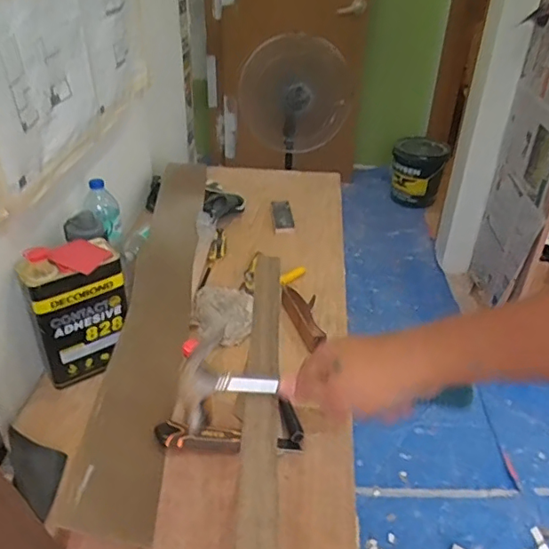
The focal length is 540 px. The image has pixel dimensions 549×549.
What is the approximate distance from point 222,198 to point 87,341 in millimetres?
658

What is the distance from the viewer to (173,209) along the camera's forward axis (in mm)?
1452

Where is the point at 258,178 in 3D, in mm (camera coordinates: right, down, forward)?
(-52, -307, 1724)

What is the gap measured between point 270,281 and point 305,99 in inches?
65.43

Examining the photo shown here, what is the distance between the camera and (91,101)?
111.4cm

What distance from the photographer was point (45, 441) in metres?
0.913

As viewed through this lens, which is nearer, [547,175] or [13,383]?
[13,383]

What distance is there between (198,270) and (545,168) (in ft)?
3.496

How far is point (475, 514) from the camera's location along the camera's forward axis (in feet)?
4.708

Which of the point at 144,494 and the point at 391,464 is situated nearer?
the point at 144,494

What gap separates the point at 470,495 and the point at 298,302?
0.789 meters

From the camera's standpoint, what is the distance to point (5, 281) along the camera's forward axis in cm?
90.1

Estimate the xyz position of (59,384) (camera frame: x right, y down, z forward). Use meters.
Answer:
(-0.400, 0.204, 1.006)

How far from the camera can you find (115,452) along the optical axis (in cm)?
81.6

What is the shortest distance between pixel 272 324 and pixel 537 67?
5.015 ft

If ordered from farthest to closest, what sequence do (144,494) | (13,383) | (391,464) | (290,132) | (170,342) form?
(290,132), (391,464), (170,342), (13,383), (144,494)

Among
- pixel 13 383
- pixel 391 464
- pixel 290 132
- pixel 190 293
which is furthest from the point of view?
pixel 290 132

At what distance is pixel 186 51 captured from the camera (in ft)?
7.203

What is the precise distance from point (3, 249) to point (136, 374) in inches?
12.02

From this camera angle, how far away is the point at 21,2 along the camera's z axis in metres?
0.873

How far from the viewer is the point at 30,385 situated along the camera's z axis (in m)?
0.974

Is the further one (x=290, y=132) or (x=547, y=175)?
(x=290, y=132)

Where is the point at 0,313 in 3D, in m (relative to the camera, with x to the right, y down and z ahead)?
(-0.451, 0.064, 0.891)
